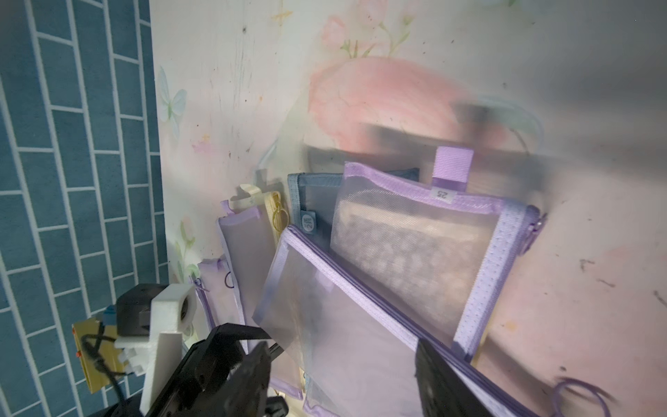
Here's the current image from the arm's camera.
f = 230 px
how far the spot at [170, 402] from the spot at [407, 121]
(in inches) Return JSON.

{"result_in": 9.9}

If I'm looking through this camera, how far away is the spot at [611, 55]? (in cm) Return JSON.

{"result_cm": 11.4}

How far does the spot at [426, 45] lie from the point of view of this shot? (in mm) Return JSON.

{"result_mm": 159}

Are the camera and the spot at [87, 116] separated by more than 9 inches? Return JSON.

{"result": true}

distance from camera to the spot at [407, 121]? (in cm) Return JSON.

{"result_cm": 17.3}

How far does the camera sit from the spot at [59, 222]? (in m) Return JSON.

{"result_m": 0.411}

